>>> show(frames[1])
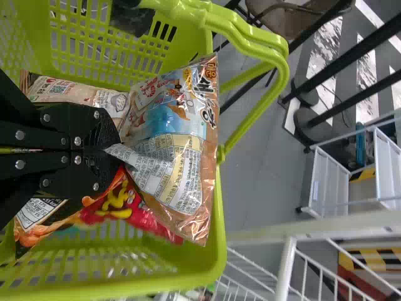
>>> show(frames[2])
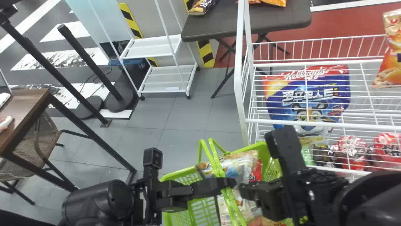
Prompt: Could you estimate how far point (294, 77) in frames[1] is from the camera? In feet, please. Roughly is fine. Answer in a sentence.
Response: The depth is 7 feet.

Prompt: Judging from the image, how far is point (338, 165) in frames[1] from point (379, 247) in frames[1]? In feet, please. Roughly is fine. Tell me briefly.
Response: Best guess: 2 feet.

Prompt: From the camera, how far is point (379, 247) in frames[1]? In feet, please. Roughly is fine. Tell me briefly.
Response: Roughly 5 feet.

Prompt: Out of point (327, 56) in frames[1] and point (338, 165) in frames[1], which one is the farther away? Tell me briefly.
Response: Point (327, 56) in frames[1], by depth.

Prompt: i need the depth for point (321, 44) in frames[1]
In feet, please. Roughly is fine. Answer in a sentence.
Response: Point (321, 44) in frames[1] sits about 9 feet away.

